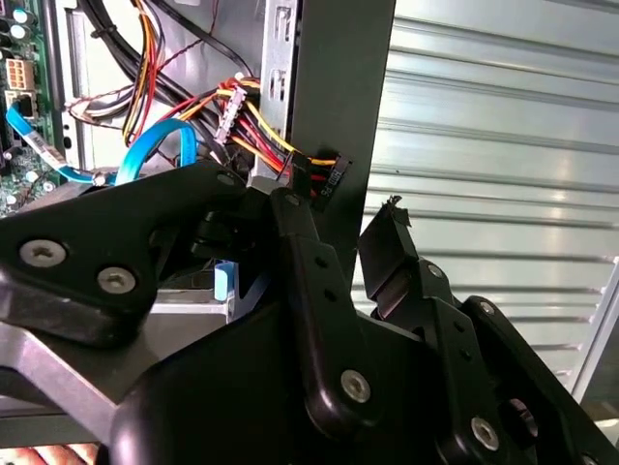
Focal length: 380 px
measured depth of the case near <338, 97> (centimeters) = 16
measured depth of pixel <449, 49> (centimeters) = 33
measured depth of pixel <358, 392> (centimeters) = 6
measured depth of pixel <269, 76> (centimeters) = 15
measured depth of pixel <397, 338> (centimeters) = 9
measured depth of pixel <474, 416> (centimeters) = 7
